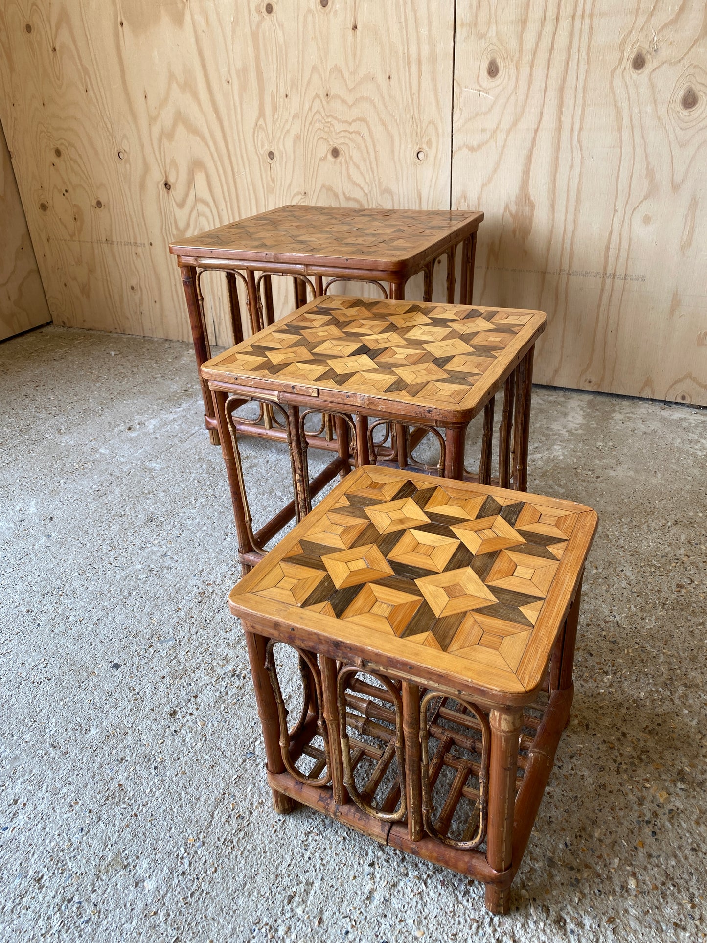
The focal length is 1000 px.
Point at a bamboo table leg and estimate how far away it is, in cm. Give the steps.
Location: (502, 799)
Edges: (497, 912), (506, 710)
Size in pixels = sqrt((506 - 497)^2 + (912 - 710)^2) = 202 px
True size ≈ 23.8 cm
Distance from the camera = focal length * true size / size in pixels = 1000 * 23.8 / 202 = 117.8 cm
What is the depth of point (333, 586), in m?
1.242
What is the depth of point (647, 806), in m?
1.441
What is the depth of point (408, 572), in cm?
125.6
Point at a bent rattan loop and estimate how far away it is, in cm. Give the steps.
Location: (397, 743)
Edges: (357, 668), (385, 820)
Size in pixels = sqrt((385 - 357)^2 + (820 - 668)^2) = 155 px
True size ≈ 19.8 cm
Distance from the camera = focal length * true size / size in pixels = 1000 * 19.8 / 155 = 127.7 cm
